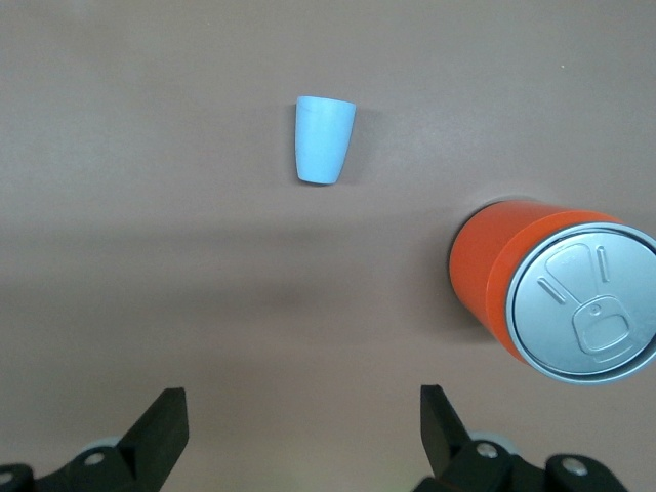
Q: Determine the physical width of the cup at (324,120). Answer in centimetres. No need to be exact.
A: Approximately 7 cm.
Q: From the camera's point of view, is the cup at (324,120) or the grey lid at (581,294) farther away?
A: The cup is further.
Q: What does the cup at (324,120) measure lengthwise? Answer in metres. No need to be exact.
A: My estimate is 0.11 m.
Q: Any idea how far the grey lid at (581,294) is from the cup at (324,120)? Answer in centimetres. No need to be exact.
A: Just about 34 cm.
